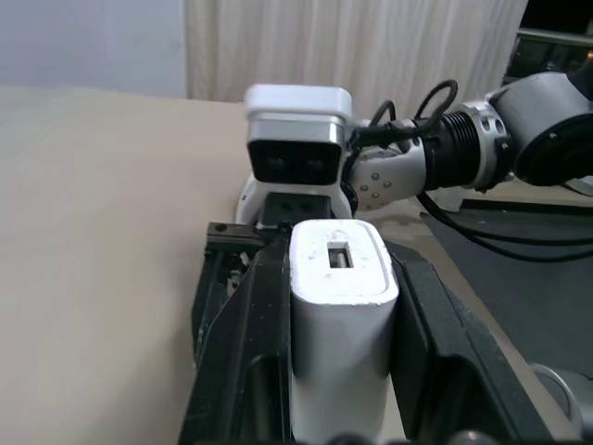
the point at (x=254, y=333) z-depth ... 61 mm
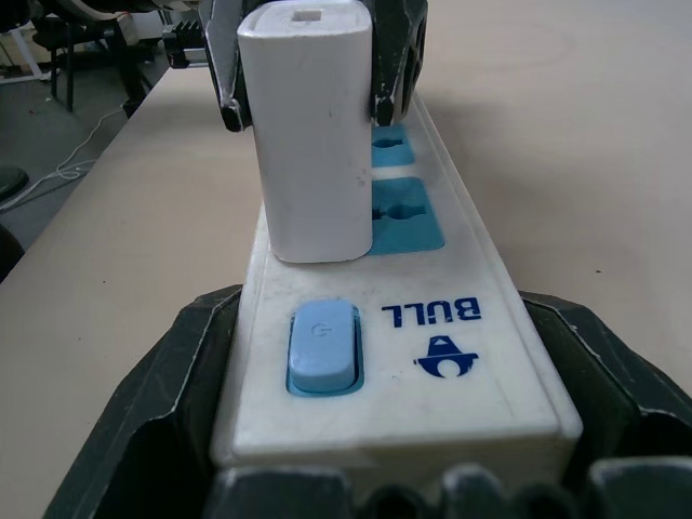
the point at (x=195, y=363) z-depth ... 66 mm
